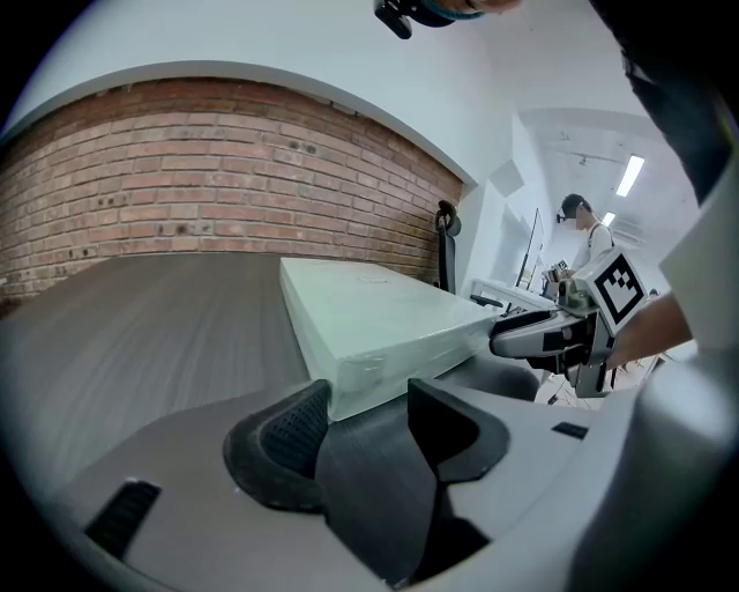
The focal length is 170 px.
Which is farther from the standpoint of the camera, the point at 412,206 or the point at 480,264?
the point at 480,264

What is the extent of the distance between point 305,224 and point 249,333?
615mm

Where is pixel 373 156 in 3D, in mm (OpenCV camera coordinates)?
(9, -654, 710)

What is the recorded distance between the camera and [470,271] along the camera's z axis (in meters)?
1.166

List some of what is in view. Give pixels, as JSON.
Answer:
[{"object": "person", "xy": [589, 237]}, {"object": "brick wall", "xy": [209, 175]}]

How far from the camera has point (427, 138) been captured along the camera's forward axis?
26.31 inches

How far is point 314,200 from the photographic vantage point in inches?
25.94

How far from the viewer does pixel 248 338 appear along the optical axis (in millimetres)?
170

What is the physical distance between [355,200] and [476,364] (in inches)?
31.15

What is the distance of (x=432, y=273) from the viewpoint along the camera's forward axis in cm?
125.6

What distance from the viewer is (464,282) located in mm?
1172

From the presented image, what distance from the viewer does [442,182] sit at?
0.995 meters

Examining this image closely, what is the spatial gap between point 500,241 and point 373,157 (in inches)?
62.56

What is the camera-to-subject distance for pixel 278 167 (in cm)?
53.4

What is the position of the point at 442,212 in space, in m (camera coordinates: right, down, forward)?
(0.402, -0.460, 0.896)

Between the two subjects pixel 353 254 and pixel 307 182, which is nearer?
pixel 307 182

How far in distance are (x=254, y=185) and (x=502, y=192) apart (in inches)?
65.10

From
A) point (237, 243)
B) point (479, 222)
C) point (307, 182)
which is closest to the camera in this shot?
point (237, 243)
